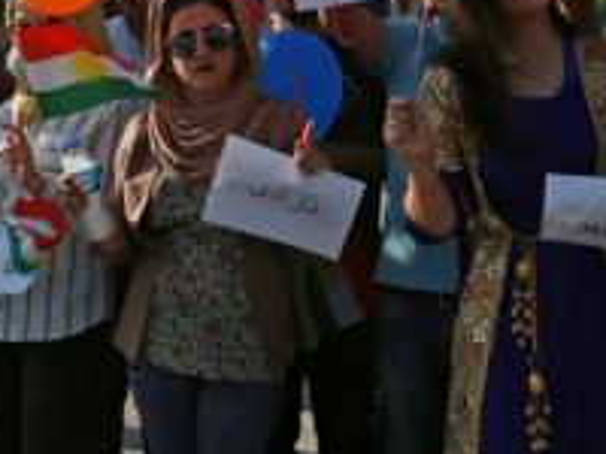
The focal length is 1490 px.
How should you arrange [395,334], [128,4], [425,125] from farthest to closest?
[128,4], [395,334], [425,125]

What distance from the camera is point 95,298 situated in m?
3.47

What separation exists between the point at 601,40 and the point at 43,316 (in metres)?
1.39

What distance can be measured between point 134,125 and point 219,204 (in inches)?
15.4

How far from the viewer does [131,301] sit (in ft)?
11.0

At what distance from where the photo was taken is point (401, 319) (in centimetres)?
345

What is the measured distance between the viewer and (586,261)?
9.83ft

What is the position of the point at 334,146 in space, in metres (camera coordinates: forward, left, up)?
(3.65, -0.08, 0.20)

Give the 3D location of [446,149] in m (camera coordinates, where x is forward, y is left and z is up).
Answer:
(3.02, -0.29, 0.16)

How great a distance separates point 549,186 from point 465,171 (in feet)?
0.72

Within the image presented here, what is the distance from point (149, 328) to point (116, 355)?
1.59ft

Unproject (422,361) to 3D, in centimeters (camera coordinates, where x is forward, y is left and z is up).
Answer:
(344, -27, -31)

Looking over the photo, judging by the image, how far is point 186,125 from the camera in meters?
3.28

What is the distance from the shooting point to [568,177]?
9.44 feet

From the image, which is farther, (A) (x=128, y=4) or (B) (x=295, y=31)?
(A) (x=128, y=4)

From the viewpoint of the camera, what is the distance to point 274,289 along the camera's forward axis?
3.30 meters

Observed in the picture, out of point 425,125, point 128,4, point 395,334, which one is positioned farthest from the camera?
point 128,4

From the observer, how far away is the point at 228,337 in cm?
326

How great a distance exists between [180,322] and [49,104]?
1.99 feet

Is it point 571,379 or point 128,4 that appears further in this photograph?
point 128,4

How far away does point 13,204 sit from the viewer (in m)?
3.36

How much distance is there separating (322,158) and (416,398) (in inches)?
25.6
